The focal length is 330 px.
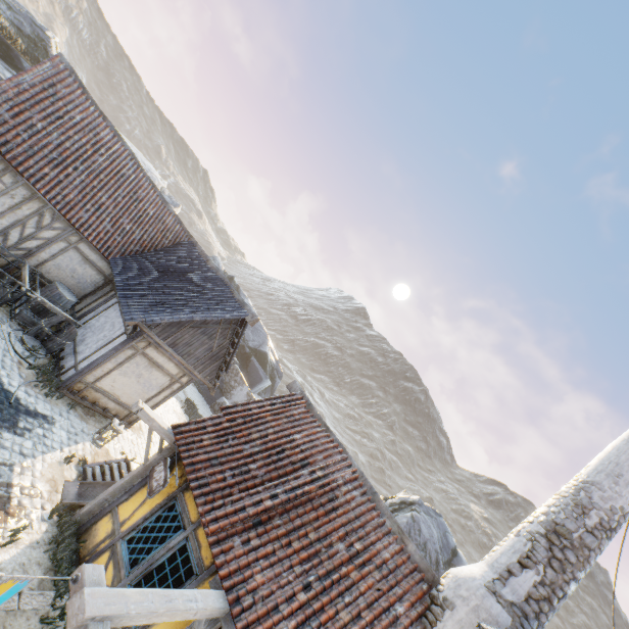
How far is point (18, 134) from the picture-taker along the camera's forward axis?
32.0ft

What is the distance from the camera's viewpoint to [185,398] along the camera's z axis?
780 inches

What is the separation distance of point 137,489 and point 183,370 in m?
5.03

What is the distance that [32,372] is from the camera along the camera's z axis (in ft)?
30.5

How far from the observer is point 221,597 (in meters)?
5.03

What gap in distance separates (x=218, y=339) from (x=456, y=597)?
9657 millimetres

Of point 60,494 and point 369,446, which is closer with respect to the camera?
point 60,494

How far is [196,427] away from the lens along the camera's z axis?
770cm

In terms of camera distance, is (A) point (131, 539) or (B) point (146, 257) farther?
(B) point (146, 257)

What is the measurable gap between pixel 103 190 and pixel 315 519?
42.8ft

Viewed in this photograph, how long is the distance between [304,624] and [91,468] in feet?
22.5

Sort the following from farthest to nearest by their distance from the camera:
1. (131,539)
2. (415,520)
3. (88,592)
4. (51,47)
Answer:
(51,47) → (415,520) → (131,539) → (88,592)

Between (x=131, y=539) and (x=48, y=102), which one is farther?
(x=48, y=102)

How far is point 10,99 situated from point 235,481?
12529mm

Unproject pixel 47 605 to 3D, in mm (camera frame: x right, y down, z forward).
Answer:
(-4748, 5160, 5730)

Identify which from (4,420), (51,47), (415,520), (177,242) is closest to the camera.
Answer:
(4,420)

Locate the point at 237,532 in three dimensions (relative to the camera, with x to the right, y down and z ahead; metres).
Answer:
(-1.45, 4.09, 6.08)

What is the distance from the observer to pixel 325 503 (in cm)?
717

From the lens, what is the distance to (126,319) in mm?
9450

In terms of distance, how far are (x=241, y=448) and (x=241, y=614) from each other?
10.1 feet

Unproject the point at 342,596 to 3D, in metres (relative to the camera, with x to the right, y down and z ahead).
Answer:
(0.49, 5.05, 5.81)

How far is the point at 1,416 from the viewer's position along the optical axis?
7.45 meters

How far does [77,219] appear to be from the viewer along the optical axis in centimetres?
1124
